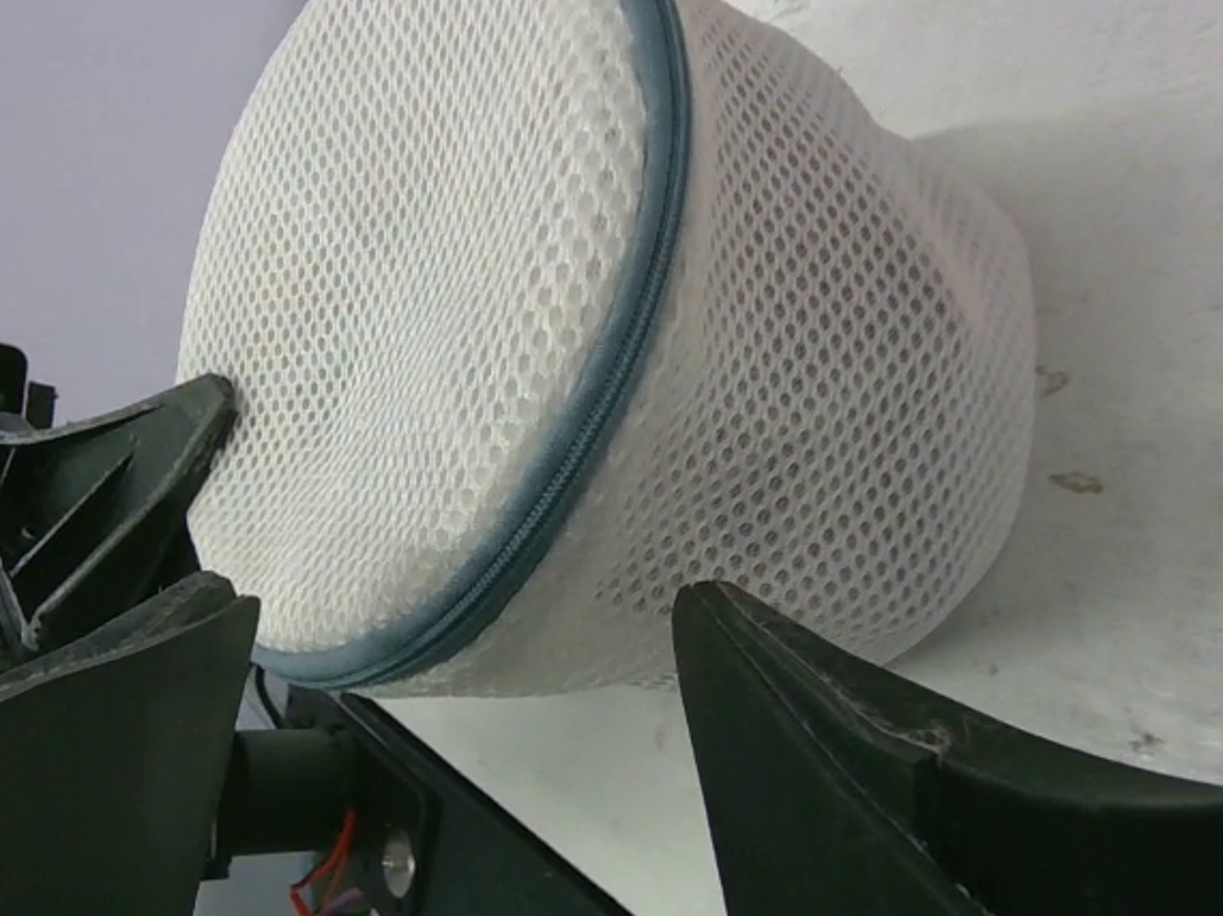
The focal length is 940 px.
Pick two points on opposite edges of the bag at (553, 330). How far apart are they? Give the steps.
True size ~ 19.7 cm
Opposite edges: (183, 330), (1033, 330)
Size in the image = 1033 - 183 = 850 px
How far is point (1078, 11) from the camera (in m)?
0.212
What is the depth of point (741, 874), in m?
0.117
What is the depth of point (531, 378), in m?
0.140
